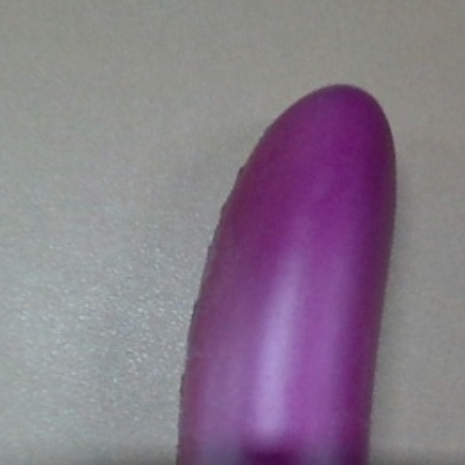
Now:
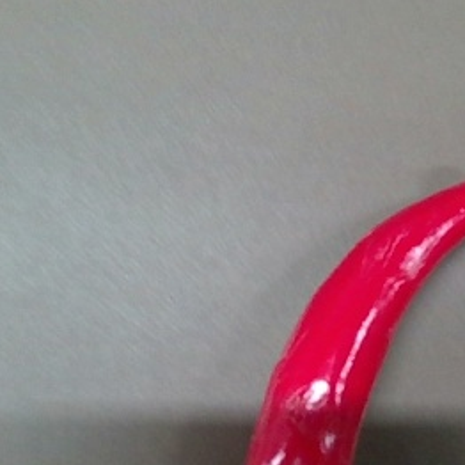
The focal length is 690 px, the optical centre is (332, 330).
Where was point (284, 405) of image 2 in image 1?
out of view
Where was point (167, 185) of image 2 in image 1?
hidden
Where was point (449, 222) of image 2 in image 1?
moved
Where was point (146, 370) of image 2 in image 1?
out of view
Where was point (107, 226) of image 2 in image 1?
out of view
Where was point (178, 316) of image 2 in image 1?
out of view
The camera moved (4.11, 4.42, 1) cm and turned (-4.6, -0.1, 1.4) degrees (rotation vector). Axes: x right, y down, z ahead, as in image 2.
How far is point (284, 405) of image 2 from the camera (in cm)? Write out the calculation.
Same point in image 1: out of view, so can't triangulate
Depth by eye ≈ 13.6 cm
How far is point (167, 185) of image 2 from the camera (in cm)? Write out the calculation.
Same point in image 1: hidden, so can't triangulate
Depth by eye ≈ 16.1 cm
